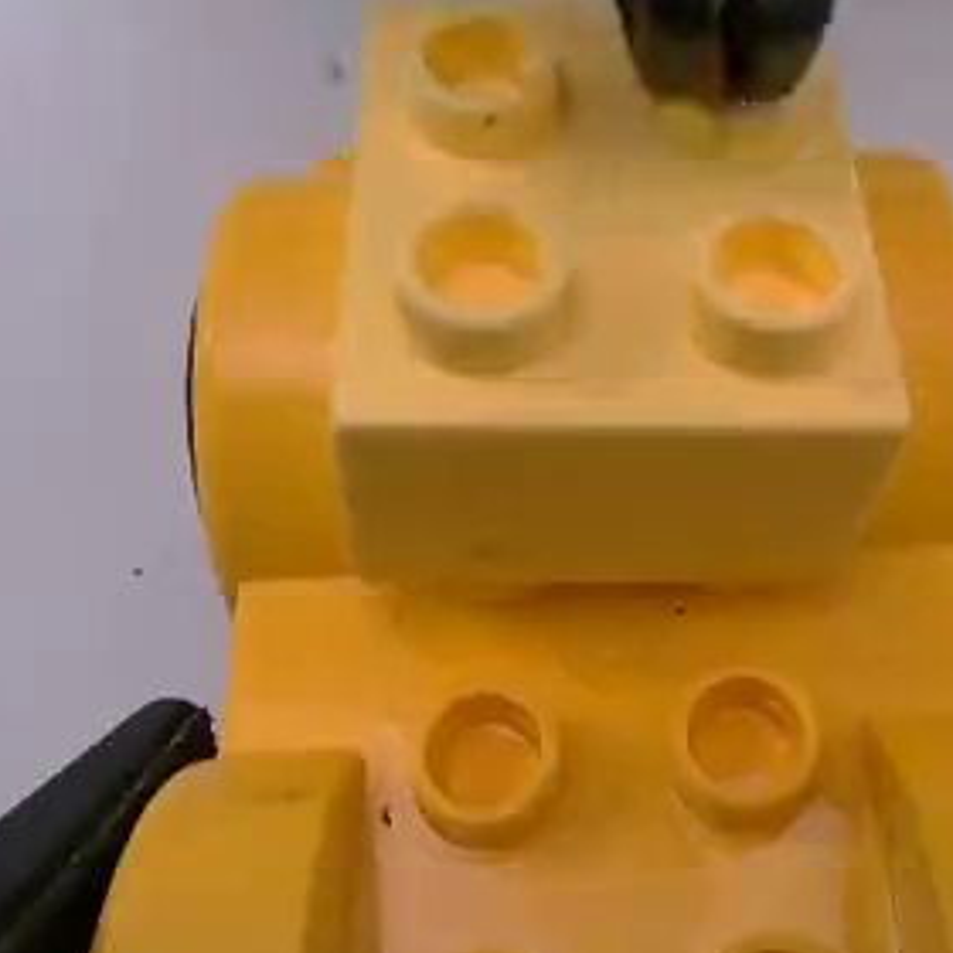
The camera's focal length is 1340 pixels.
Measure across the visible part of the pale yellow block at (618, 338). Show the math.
Physical span ≈ 3.8 cm
Opposite edges: (611, 13), (625, 584)
Span in pixels = sqrt((625 - 611)^2 + (584 - 13)^2) = 571 px
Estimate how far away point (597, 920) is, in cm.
7.9
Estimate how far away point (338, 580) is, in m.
0.092
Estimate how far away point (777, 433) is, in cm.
7.5
